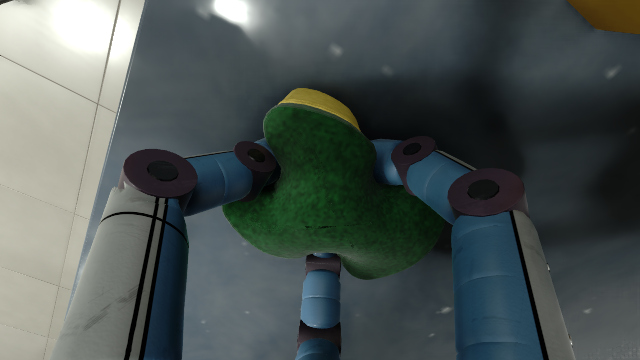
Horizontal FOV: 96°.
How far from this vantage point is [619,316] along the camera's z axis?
0.656 ft

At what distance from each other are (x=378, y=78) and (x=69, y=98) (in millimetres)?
1337

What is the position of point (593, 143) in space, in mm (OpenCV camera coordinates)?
(125, -17, 133)

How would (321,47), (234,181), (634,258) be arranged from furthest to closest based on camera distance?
(634,258), (321,47), (234,181)

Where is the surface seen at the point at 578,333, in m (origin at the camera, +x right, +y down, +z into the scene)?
(0.188, 0.112, 0.211)

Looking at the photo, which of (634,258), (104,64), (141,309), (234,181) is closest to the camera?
(141,309)

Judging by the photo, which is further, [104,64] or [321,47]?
[104,64]

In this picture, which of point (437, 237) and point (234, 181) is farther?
point (437, 237)

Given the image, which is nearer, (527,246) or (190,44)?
(527,246)

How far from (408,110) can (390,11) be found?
1.55 inches

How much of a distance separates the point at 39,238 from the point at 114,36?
3.728 ft

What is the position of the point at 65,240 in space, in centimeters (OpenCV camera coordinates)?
(-124.6, 29.6, 142.5)

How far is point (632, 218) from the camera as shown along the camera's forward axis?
15.5cm

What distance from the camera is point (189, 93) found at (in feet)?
0.408

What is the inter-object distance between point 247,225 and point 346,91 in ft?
0.228

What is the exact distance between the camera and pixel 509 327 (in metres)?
0.050

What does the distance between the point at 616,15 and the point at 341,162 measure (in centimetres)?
9.8

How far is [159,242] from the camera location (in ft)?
0.200

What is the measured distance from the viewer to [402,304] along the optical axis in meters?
0.198

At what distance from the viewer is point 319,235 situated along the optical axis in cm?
11.4

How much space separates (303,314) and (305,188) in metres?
0.059

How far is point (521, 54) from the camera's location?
0.374 ft

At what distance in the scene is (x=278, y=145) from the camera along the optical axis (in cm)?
10.4
